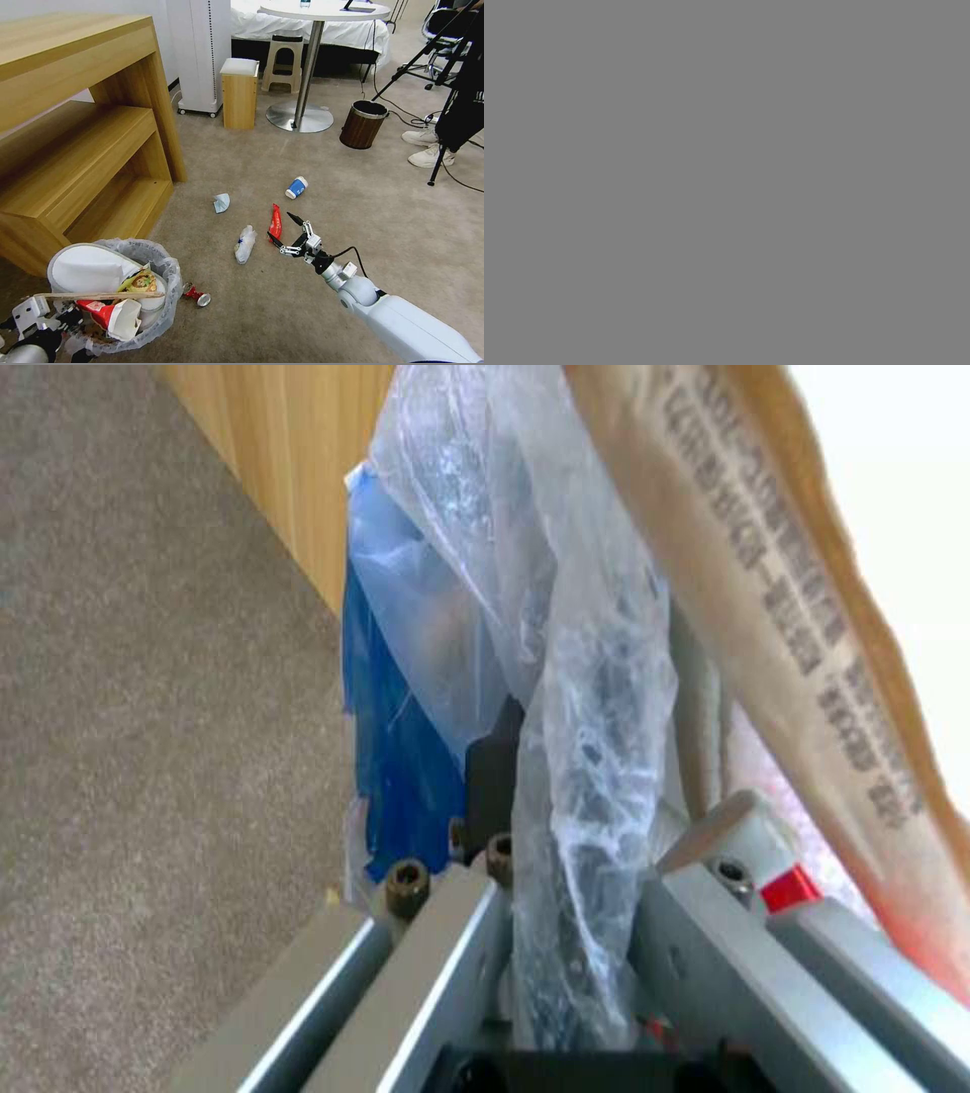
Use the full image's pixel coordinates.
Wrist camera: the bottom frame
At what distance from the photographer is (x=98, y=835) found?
394mm

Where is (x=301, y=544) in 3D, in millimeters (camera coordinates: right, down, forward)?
(-177, -136, 477)

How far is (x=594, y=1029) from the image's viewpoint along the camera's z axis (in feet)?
0.30

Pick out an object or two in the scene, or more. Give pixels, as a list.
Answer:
- bag (587, 699)

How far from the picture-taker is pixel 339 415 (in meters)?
0.33

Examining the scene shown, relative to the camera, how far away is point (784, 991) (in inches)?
2.78

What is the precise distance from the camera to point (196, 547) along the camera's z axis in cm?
48.3

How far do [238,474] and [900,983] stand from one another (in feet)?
1.91

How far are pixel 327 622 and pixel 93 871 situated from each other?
0.822 feet

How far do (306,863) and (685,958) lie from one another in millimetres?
401

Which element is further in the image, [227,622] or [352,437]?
[227,622]

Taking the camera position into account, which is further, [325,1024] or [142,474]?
[142,474]

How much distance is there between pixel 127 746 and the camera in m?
0.42

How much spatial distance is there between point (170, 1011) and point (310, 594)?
0.30m

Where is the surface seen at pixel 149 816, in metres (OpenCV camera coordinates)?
(-0.279, 0.053, 0.407)

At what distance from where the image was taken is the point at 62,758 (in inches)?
15.82

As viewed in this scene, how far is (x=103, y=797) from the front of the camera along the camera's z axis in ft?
1.32

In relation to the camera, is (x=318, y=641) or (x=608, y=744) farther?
(x=318, y=641)
